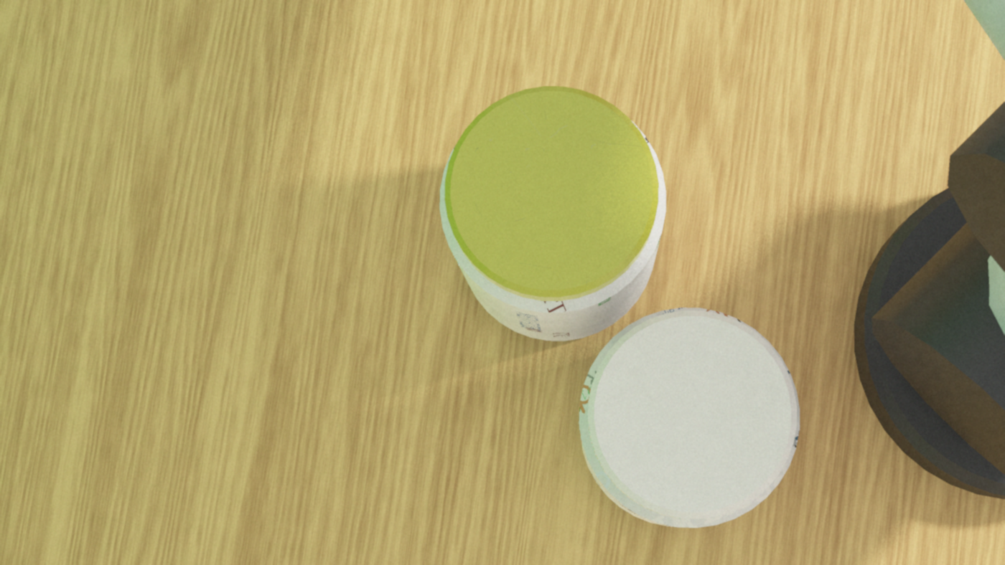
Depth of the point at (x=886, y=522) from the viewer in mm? 701
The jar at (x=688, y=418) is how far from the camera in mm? 599
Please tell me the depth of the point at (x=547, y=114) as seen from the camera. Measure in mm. 599
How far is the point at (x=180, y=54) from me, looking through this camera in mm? 735
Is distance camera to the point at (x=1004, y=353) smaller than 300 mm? nope
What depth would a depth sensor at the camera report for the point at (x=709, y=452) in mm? 597
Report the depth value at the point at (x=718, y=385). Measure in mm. 600
